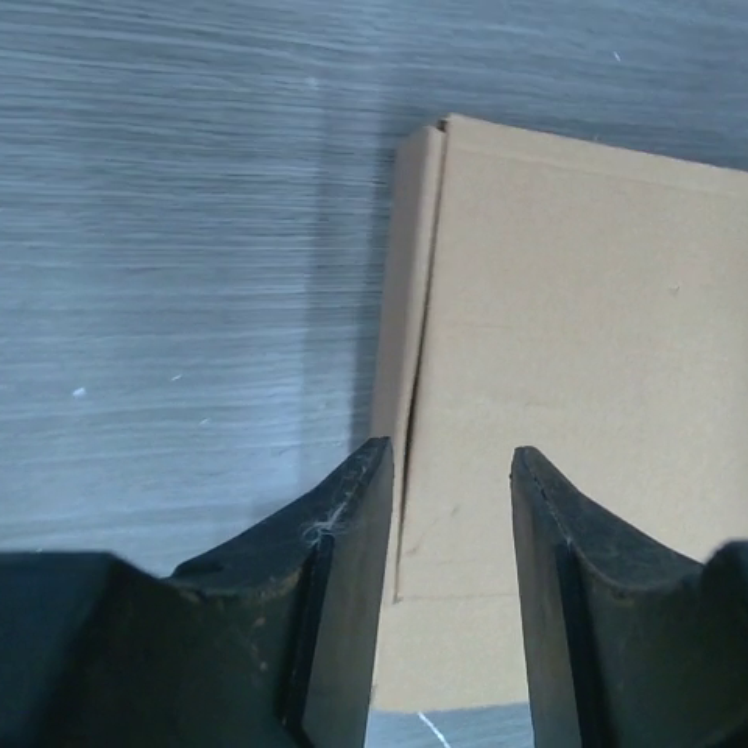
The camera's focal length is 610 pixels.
If the gripper were to line up with the box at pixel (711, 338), would it shift left or right? Right.
What forward distance along the gripper's pointing direction separates the fingertips from the box? 3.6 in.
